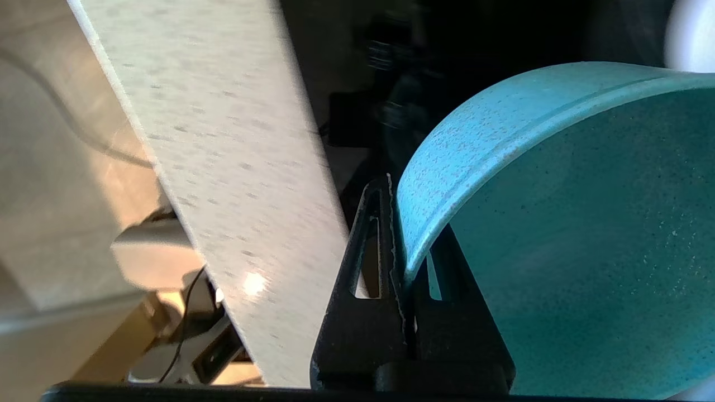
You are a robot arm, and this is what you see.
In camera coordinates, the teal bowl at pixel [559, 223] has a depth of 0.174 meters.
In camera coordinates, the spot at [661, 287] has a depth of 0.163 meters.
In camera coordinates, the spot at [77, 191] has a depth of 1.105 meters.
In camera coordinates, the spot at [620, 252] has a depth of 0.171 meters.
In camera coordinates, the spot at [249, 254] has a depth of 0.252 meters.
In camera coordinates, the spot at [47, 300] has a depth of 1.258 meters.
